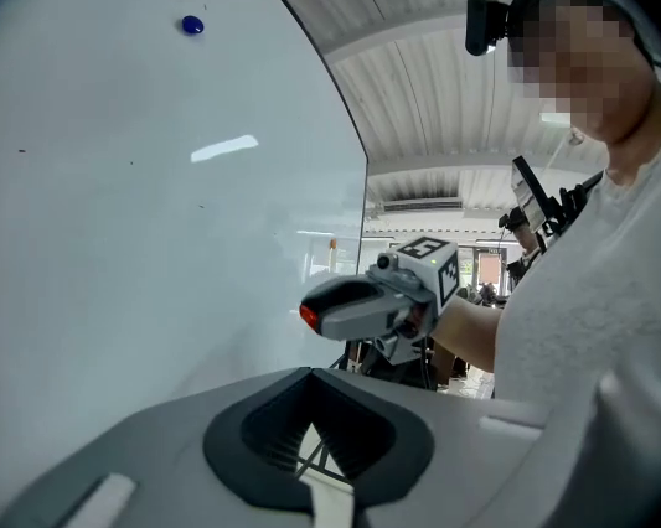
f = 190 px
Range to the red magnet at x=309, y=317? 6.5 in
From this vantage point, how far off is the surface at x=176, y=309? 5.8 in
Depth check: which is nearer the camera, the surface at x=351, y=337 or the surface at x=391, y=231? the surface at x=351, y=337
